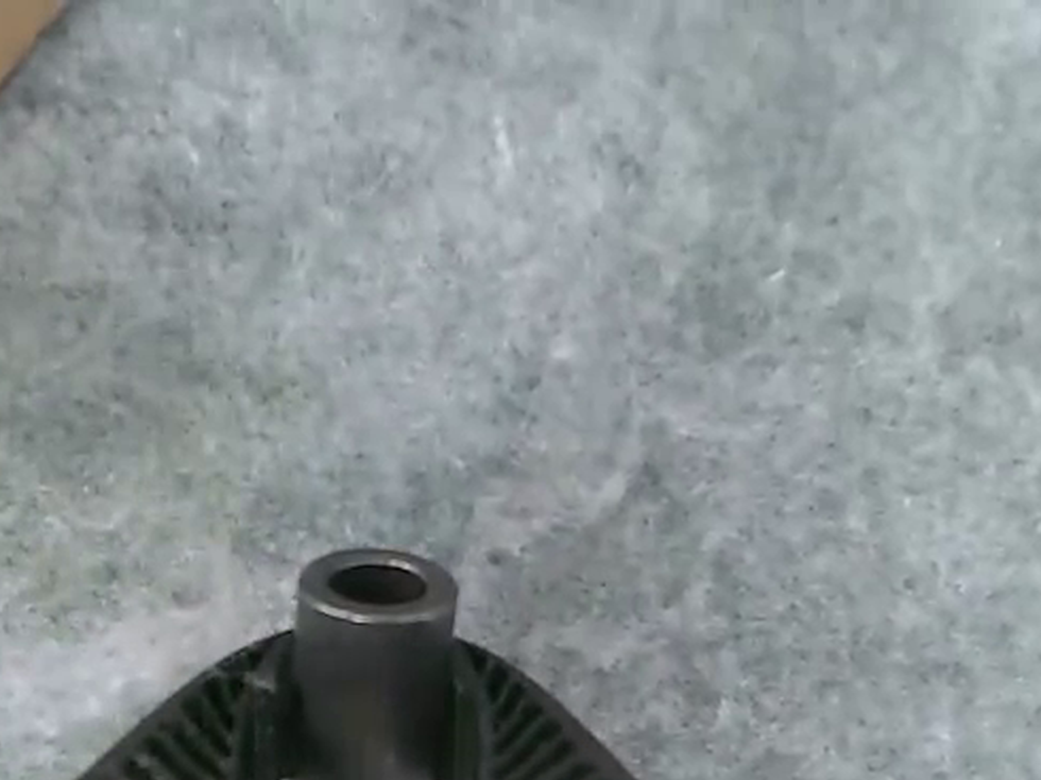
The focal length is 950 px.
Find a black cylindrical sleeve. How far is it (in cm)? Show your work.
Position in the image: (372, 734)
Edges: (301, 708), (452, 711)
Span in pixels = √((452 - 301)² + (711 - 708)²) = 151 px
Physical span ≈ 1.9 cm
Depth = focal length × physical span / span in pixels = 950 × 1.9 / 151 = 12.0 cm
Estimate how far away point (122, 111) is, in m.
0.147
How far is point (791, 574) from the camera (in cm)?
15.5
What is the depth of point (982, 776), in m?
0.157
